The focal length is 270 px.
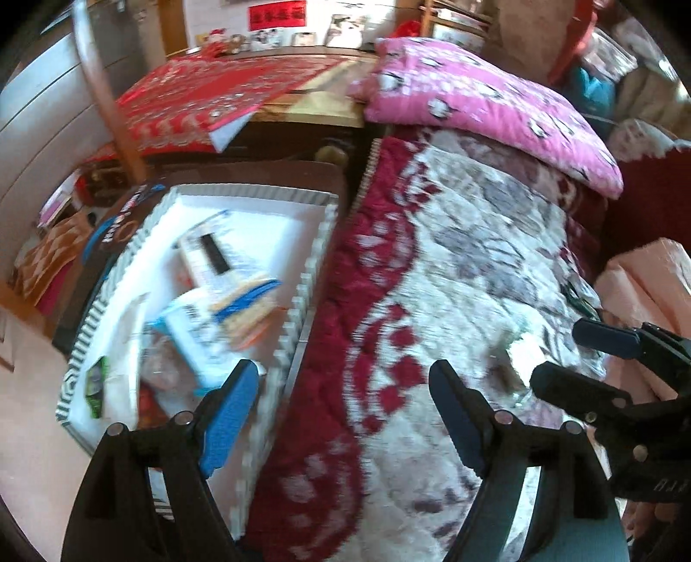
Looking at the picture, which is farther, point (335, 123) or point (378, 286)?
point (335, 123)

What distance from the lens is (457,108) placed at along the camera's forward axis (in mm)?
336

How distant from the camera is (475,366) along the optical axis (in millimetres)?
223

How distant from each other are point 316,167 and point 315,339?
24.8cm

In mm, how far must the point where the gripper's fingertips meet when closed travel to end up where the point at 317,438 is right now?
115

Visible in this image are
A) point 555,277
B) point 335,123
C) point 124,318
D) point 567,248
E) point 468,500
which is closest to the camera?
point 468,500

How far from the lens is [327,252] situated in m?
0.278

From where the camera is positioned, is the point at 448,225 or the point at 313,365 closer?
the point at 313,365

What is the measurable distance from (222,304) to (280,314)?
0.161ft

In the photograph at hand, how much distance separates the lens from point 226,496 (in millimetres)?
146

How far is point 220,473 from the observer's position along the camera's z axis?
0.513 ft

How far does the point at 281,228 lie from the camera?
0.285 metres

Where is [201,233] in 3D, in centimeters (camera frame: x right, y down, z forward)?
(-14.0, -5.6, 23.0)

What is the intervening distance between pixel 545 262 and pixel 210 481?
19.08 inches

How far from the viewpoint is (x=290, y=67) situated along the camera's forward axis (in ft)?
2.361

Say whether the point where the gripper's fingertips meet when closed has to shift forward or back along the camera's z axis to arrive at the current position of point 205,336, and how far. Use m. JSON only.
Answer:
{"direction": "forward", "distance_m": 0.029}

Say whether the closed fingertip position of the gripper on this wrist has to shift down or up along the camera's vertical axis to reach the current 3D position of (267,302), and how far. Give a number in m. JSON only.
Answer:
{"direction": "up", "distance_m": 0.025}

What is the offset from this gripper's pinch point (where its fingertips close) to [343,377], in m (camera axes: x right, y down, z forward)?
(-0.001, 0.042, 0.097)

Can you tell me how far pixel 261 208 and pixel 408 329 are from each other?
21.3 centimetres

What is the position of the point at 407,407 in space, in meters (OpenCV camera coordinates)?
(0.054, 0.100, 0.207)

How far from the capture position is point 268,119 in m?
0.470

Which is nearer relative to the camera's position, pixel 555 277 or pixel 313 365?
pixel 313 365

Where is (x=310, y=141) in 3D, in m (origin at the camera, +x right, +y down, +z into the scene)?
(-0.076, -0.338, 0.529)

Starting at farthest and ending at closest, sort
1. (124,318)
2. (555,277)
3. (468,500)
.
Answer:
(555,277) > (124,318) > (468,500)

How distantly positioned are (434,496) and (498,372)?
5.14 inches

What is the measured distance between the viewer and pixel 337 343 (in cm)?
24.7

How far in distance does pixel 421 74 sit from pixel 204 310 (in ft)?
1.625
